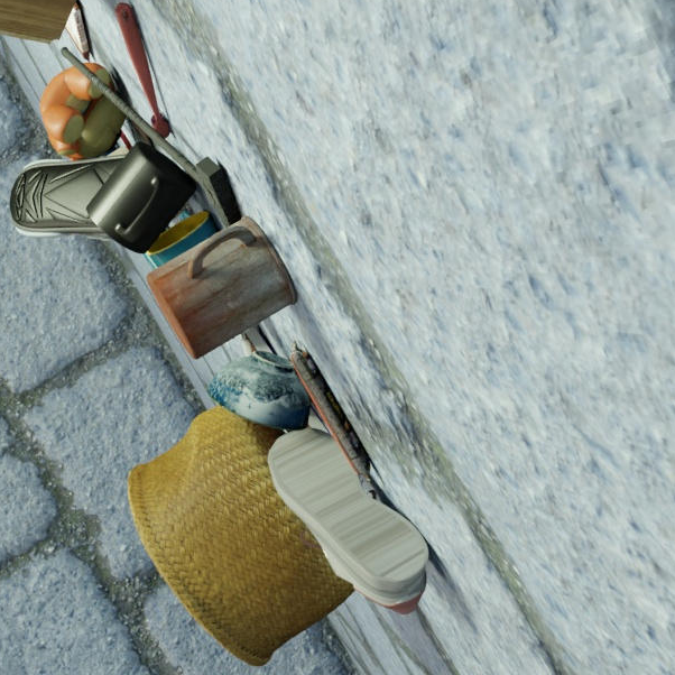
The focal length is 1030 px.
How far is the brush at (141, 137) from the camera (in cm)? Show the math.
Opposite edges: (133, 121), (181, 219)
Actual span across the view ≈ 13.2 cm
Apparent span = √((181 − 133)² + (219 − 121)²) = 109 px
Depth = focal length × actual span / apparent span = 1030 × 13.2 / 109 = 124.7 cm
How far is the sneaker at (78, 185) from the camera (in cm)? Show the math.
Opposite edges: (13, 183), (189, 198)
Actual span across the view ≈ 21.0 cm
Apparent span = √((189 − 13)² + (198 − 183)²) = 177 px
Depth = focal length × actual span / apparent span = 1030 × 21.0 / 177 = 122.2 cm
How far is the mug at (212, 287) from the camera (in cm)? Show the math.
Opposite edges: (167, 321), (278, 254)
Actual span across the view ≈ 11.2 cm
Apparent span = √((278 − 167)² + (321 − 254)²) = 130 px
Depth = focal length × actual span / apparent span = 1030 × 11.2 / 130 = 88.7 cm
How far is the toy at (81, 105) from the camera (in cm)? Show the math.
Opposite edges: (88, 63), (88, 158)
Actual span across the view ≈ 11.3 cm
Apparent span = 158 − 63 = 95 px
Depth = focal length × actual span / apparent span = 1030 × 11.3 / 95 = 122.5 cm
